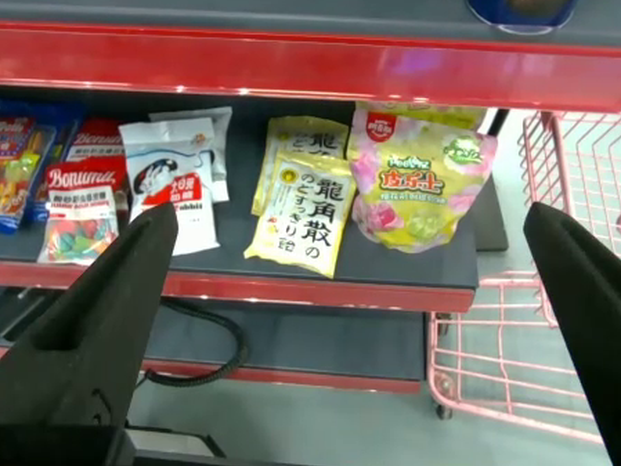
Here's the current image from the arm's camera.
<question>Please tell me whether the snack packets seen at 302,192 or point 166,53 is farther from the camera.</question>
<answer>snack packets seen at 302,192</answer>
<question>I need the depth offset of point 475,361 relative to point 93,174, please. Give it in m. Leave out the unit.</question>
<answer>0.350</answer>
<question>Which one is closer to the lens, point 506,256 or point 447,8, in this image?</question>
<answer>point 447,8</answer>
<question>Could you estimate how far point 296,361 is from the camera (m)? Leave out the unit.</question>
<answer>0.990</answer>
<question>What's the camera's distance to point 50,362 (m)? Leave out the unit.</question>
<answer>0.075</answer>
